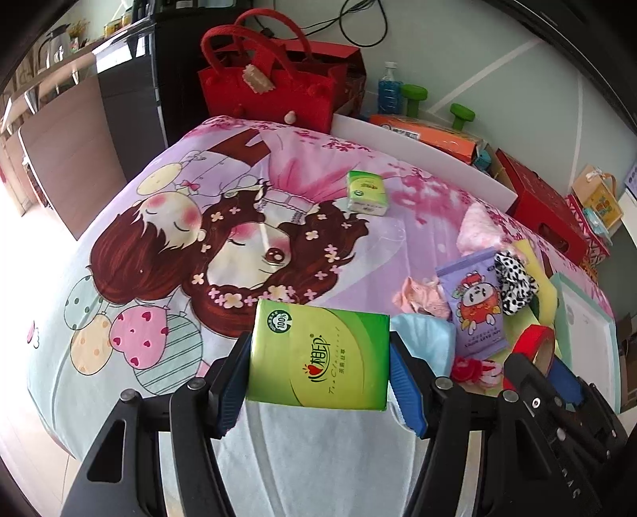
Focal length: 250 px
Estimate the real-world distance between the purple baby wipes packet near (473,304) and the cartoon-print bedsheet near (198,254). 0.261 m
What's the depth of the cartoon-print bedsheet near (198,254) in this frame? 0.224 m
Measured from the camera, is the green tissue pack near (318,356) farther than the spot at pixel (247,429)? no
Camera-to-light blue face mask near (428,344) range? 0.181 m
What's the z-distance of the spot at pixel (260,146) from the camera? 0.339 m
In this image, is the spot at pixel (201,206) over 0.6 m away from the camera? no
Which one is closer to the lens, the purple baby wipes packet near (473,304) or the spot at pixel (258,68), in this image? the purple baby wipes packet near (473,304)
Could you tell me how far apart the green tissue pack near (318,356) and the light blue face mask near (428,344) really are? 0.127 m
